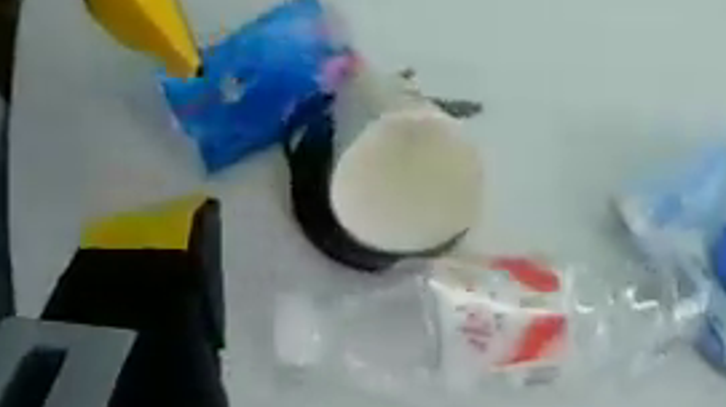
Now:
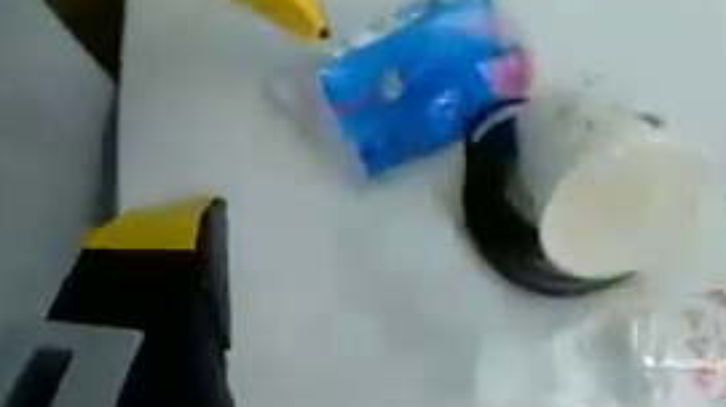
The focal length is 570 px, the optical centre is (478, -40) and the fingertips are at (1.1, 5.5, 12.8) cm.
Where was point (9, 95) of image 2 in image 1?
out of view
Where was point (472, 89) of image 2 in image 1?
[303, 88]
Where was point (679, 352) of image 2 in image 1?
[451, 315]
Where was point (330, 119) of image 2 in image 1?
[174, 122]
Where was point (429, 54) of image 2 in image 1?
[266, 58]
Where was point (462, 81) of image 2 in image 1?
[295, 81]
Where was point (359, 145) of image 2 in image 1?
[199, 144]
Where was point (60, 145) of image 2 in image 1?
out of view
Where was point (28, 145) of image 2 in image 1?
out of view
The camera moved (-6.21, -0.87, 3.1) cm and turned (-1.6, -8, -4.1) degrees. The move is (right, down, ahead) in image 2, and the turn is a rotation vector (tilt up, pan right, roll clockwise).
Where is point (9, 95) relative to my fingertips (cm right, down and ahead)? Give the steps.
In image 1: out of view, so can't triangulate
Depth ≈ 21.3 cm
Right of the camera ≈ -24.1 cm
Down from the camera ≈ 6.9 cm
From the fingertips = (right, down, depth) − fingertips = (-24.1, 6.9, 21.3) − (1.1, 5.5, 12.8) = (-25.2, 1.4, 8.5) cm
Between the fingers? no
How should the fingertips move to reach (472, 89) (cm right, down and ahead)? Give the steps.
In image 1: (303, 88)
Lens distortion: too large to triangulate
Depth ≈ 31.9 cm
Right of the camera ≈ -0.3 cm
Down from the camera ≈ 7.4 cm
From the fingertips = (right, down, depth) − fingertips = (-0.3, 7.4, 31.9) − (1.1, 5.5, 12.8) = (-1.4, 1.9, 19.1) cm
Between the fingers? no
